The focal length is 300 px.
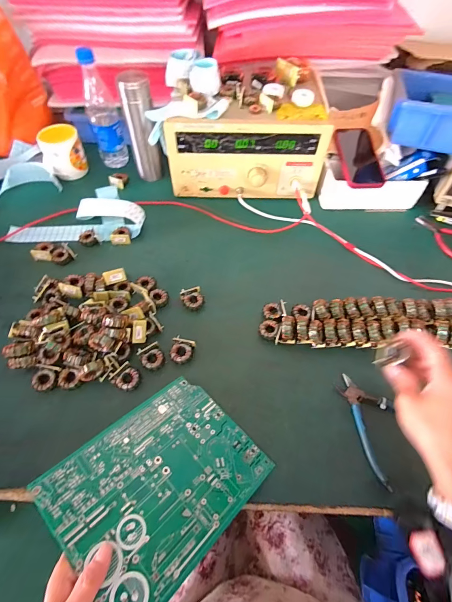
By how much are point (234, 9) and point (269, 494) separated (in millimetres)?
906

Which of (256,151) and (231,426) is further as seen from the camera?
(256,151)

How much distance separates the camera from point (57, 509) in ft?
1.032

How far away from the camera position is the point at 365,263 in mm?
591

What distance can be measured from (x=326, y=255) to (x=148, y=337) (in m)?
0.366

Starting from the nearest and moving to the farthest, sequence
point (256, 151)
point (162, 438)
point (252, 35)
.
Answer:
1. point (162, 438)
2. point (256, 151)
3. point (252, 35)

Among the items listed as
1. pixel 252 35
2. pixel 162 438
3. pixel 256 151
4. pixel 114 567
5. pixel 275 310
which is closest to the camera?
pixel 114 567

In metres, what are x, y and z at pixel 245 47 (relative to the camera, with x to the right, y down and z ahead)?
(0.043, -0.561, 0.673)

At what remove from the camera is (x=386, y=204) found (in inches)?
26.53

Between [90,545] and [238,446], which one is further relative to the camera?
[238,446]

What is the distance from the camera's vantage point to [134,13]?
654 millimetres

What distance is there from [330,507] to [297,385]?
0.155 meters

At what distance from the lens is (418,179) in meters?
0.635

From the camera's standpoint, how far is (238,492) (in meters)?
0.365

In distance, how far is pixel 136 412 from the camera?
408 millimetres

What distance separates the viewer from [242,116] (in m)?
0.577

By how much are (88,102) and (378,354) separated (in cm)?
72.1

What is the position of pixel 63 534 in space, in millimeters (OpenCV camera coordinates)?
(-162, 233, 303)

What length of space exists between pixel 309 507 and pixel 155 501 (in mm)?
190

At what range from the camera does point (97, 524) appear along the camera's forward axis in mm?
315

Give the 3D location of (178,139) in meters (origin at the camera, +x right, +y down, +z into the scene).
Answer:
(-0.091, -0.307, 0.578)

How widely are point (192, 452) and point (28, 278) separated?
432 mm

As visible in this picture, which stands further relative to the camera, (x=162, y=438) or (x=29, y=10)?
(x=29, y=10)
